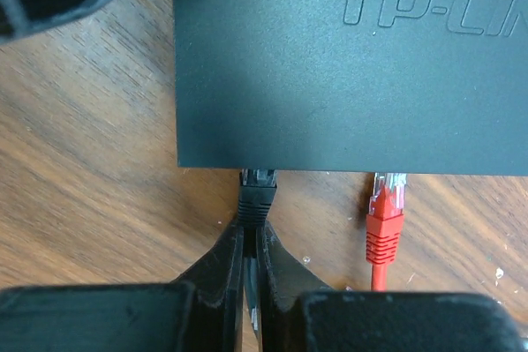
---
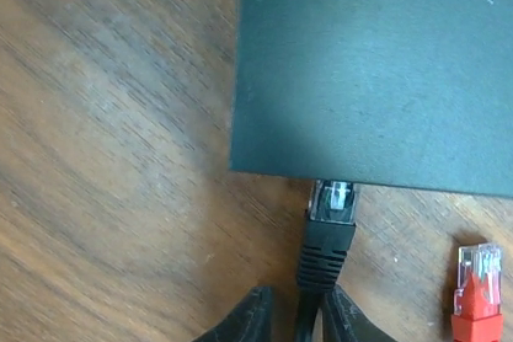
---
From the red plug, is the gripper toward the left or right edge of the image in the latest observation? left
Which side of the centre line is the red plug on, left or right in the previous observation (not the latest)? right
